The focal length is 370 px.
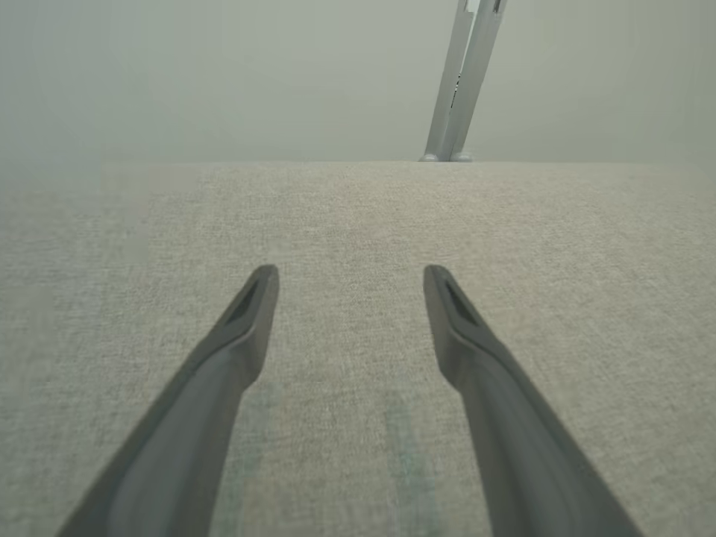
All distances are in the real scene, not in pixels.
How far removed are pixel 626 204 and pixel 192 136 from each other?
1.800 ft

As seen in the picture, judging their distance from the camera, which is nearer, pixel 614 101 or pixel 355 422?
pixel 355 422

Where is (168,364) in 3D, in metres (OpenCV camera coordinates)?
(-0.071, 0.036, 0.133)

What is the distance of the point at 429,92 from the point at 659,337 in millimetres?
524

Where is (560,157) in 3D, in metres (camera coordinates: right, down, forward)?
(0.401, -0.220, 0.724)

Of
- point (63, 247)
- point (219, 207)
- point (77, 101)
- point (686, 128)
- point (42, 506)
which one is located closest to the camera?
point (42, 506)

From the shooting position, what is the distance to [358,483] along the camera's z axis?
0.362ft

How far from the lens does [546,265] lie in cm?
20.4

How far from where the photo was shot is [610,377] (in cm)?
15.0

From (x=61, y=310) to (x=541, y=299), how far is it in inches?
8.60

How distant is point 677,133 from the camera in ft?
2.431

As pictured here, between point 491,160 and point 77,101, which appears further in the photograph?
point 491,160

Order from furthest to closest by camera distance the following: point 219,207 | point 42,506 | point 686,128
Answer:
point 686,128 > point 219,207 > point 42,506

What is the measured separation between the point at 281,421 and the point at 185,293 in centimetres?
7.6

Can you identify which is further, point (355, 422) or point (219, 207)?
point (219, 207)

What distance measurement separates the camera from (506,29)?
54.9 centimetres

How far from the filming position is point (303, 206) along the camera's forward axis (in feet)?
0.758

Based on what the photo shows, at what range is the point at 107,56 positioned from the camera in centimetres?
44.5

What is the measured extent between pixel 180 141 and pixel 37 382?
504 millimetres

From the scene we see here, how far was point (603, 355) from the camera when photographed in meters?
0.158

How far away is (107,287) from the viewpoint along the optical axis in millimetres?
159

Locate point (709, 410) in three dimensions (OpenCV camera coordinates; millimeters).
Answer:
(137, 56, 143)

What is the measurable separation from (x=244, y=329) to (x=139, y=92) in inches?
21.93
